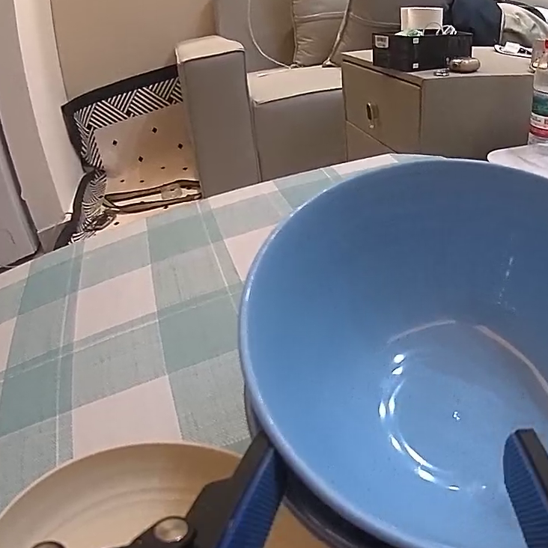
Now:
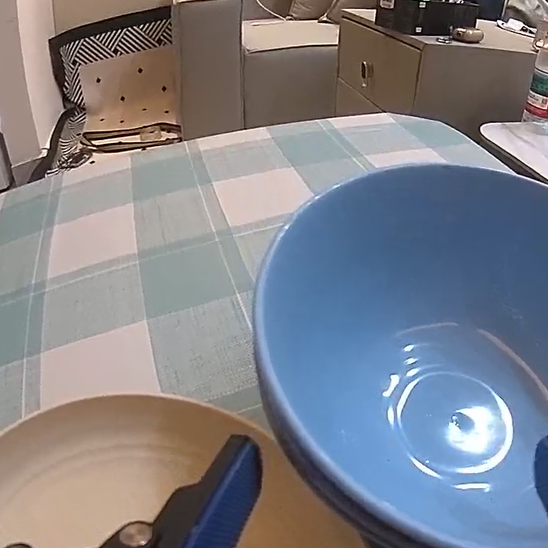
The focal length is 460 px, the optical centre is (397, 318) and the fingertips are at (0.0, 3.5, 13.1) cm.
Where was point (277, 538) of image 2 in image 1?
out of view
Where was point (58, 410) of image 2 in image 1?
[88, 459]
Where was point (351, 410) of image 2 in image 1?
[345, 426]
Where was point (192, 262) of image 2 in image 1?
[207, 316]
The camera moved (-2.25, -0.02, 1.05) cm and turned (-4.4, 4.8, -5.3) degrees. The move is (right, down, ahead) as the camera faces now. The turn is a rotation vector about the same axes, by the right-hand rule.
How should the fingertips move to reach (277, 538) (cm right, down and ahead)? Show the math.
In image 1: out of view, so can't triangulate
Depth ≈ 16.7 cm
Right of the camera ≈ -4.9 cm
Down from the camera ≈ 8.9 cm
From the fingertips = (right, down, depth) - fingertips = (-4.9, 8.9, 16.7) - (0.0, 3.5, 13.1) = (-4.9, 5.4, 3.6) cm
Between the fingers? no
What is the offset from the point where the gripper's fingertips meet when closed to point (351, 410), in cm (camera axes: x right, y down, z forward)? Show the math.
In image 1: (345, 426)
Lens distortion: small
Without the rotation = (345, 426) rotated by (4.4, -4.8, 5.3) degrees = (298, 384)
Shift in x = 298 - 351 = -53 px
Pixels from centre = 298 - 397 = -99 px
Depth = (focal length · move right - pixels from centre · move ahead) / shift = (460 · (-2.25) - (-99) · 1.05) / (-53) = (-1035 - (-103.95)) / (-53) = -931.05 / (-53) = 17.6 cm
Right of the camera = (x - centre x) · depth / focal length = (351 - 397) · 17.6 / 460 = -1.8 cm
Down from the camera = (y - centre y) · depth / focal length = (410 - 318) · 17.6 / 460 = 3.5 cm
From the fingertips = (right, down, depth) - fingertips = (-1.8, 3.5, 17.6) - (0.0, 3.5, 13.1) = (-1.8, 0.0, 4.5) cm
Between the fingers? no
